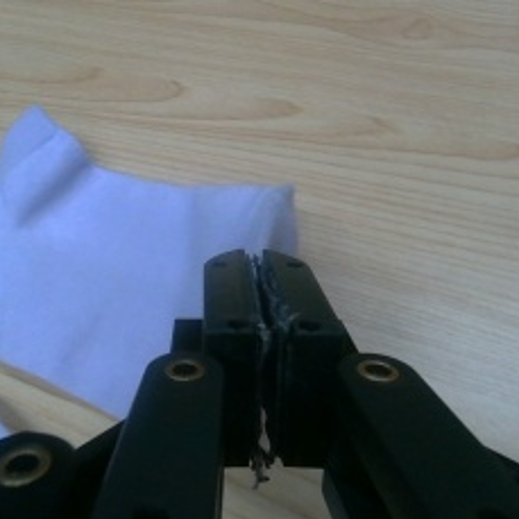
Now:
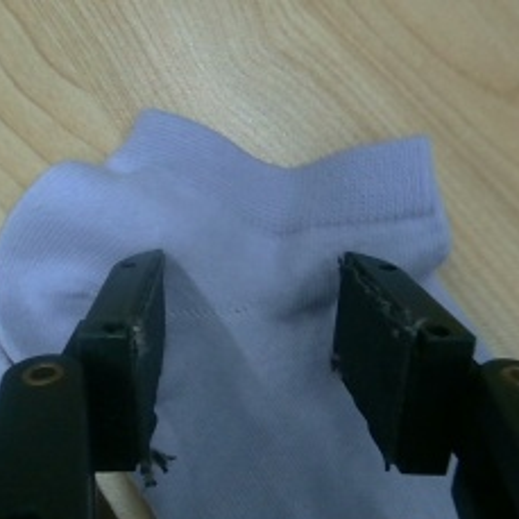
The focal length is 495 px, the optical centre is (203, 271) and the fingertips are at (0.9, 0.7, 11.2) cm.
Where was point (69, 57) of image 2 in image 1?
out of view
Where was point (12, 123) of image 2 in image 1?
out of view
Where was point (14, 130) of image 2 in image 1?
out of view
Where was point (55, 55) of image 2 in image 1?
out of view
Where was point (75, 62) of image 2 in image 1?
out of view
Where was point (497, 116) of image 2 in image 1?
[91, 88]
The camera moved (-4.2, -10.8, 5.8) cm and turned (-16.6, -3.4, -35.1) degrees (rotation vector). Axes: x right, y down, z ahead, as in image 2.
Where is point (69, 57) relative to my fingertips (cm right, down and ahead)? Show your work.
In image 1: out of view, so can't triangulate
Depth ≈ 12.5 cm
Right of the camera = (x − centre x) × depth ÷ focal length = (69 − 203) × 12.5 ÷ 495 = -3.4 cm
Down from the camera = (y − centre y) × depth ÷ focal length = (57 − 271) × 12.5 ÷ 495 = -5.4 cm
From the fingertips = (right, down, depth) − fingertips = (-3.4, -5.4, 12.5) − (0.9, 0.7, 11.2) = (-4.3, -6.1, 1.3) cm
Between the fingers? no
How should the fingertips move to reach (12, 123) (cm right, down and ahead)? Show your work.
In image 1: out of view, so can't triangulate
Depth ≈ 12.0 cm
Right of the camera = (x − centre x) × depth ÷ focal length = (12 − 203) × 12.0 ÷ 495 = -4.6 cm
Down from the camera = (y − centre y) × depth ÷ focal length = (123 − 271) × 12.0 ÷ 495 = -3.6 cm
From the fingertips = (right, down, depth) − fingertips = (-4.6, -3.6, 12.0) − (0.9, 0.7, 11.2) = (-5.5, -4.3, 0.8) cm
Between the fingers? no
